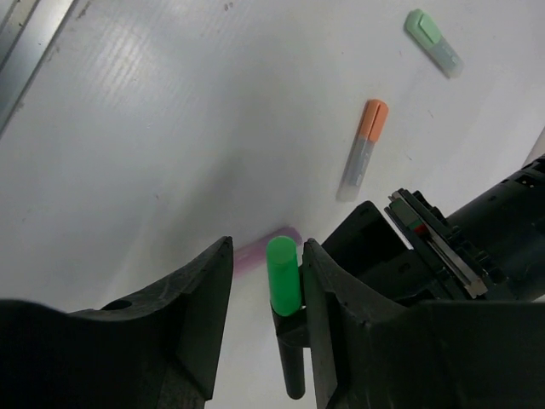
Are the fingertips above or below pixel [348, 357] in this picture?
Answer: Above.
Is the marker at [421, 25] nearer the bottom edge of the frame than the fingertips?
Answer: No.
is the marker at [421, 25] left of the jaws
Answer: no
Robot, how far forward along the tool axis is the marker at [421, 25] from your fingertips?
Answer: Approx. 30.3 centimetres.
